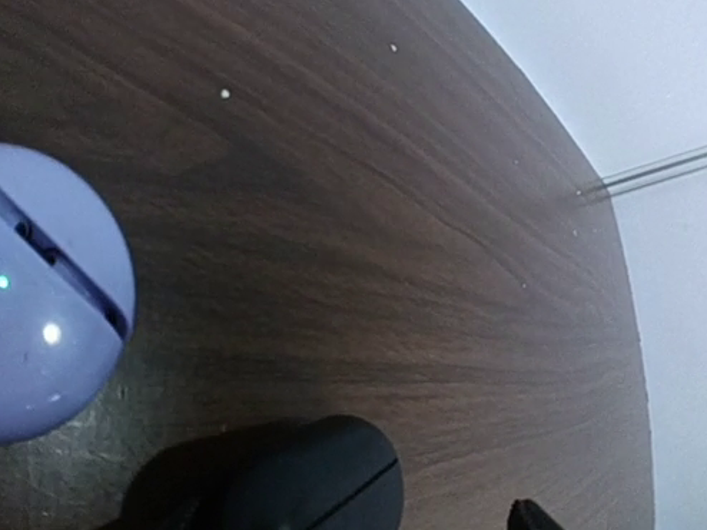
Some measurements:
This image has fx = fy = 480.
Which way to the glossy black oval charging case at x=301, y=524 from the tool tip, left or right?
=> For the glossy black oval charging case at x=301, y=524, it's left.
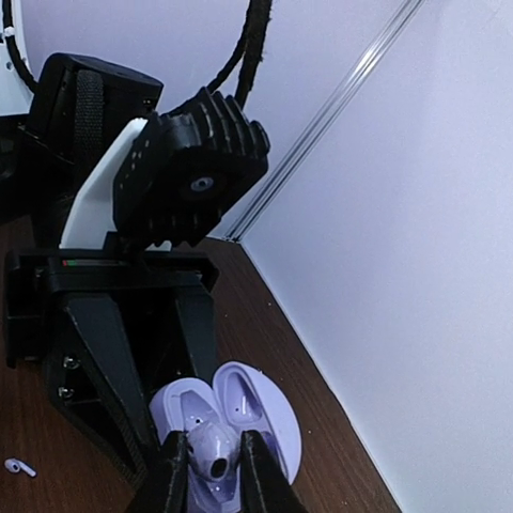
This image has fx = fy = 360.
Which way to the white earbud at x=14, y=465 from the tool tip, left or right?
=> For the white earbud at x=14, y=465, it's left.
